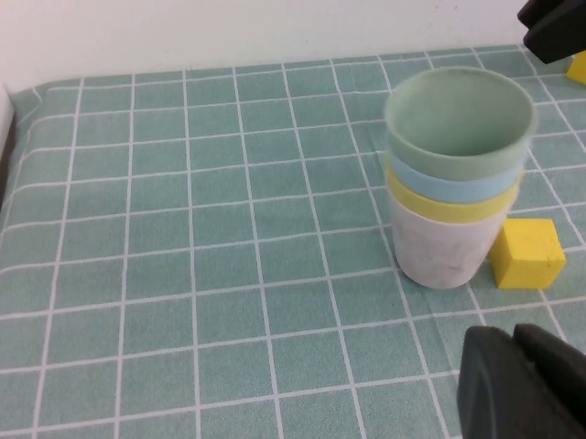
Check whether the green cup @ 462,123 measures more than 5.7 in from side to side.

no

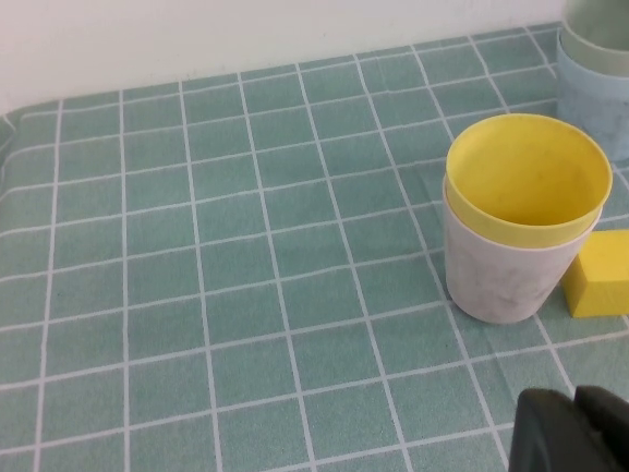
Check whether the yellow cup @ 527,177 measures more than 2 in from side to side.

yes

